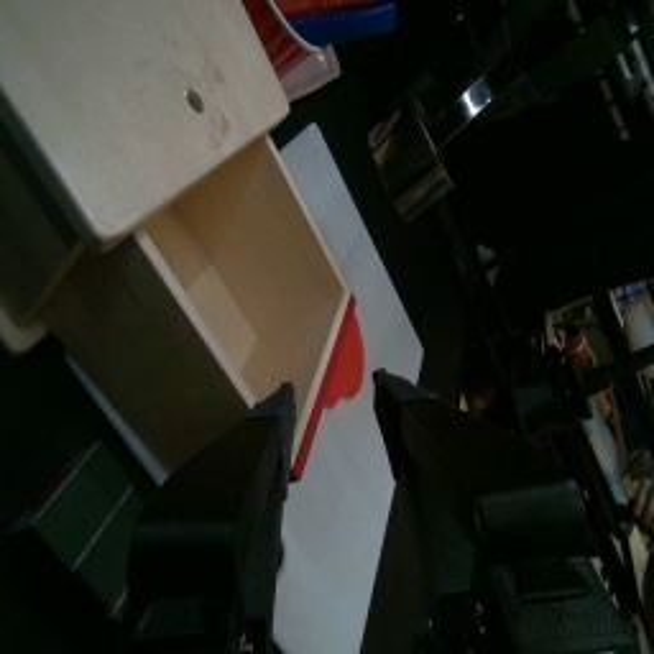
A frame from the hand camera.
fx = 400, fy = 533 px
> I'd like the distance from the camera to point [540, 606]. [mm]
I'd say 66 mm.
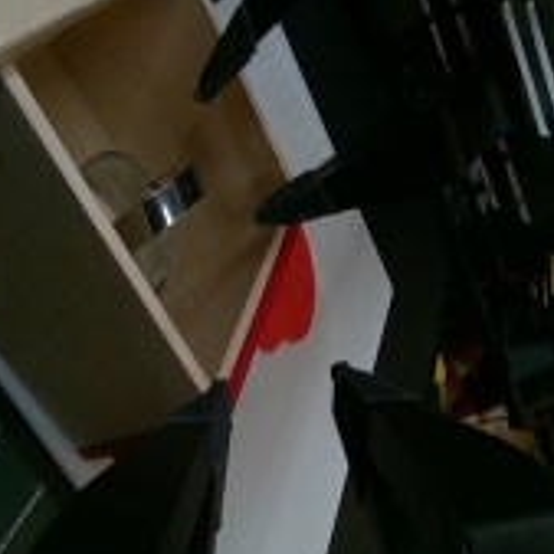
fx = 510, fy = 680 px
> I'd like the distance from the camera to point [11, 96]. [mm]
I'd say 129 mm.
